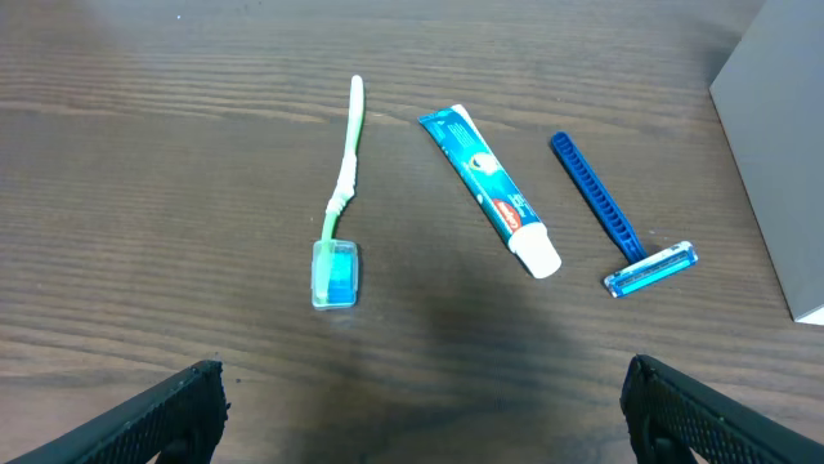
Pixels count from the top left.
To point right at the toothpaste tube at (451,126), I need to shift 24 millimetres to the right and 15 millimetres up.
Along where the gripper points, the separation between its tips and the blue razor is 114 millimetres.
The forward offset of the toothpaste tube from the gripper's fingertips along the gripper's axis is 201 millimetres.
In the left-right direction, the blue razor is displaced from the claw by 124 millimetres to the right.
